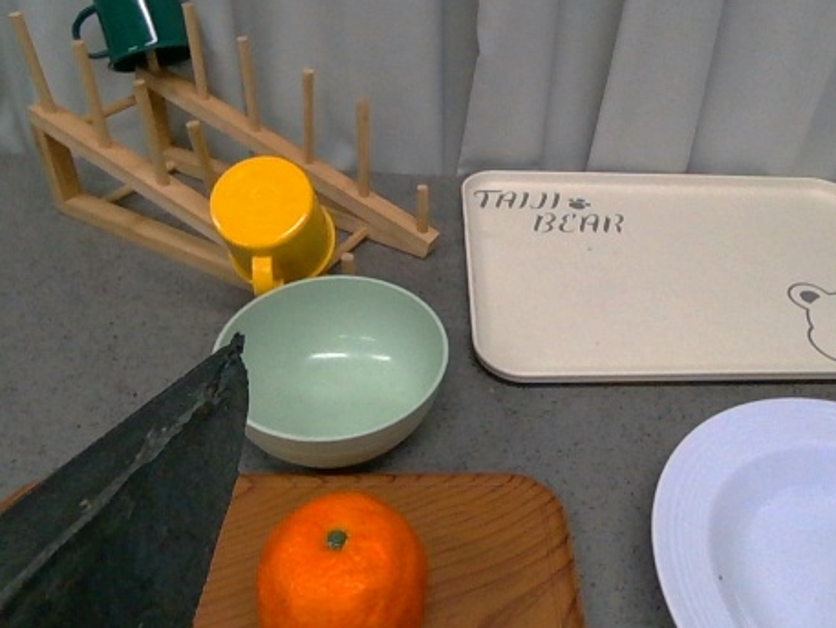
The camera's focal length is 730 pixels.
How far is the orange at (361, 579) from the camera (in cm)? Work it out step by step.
Actual span ~ 7.0 cm
Edge pixels: (258, 579), (427, 579)
Span in the image = 427 - 258 = 169 px
Depth = focal length * actual span / span in the image = 730 * 7.0 / 169 = 30.2 cm
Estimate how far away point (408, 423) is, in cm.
39.9
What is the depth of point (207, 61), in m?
0.669
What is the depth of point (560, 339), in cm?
53.5
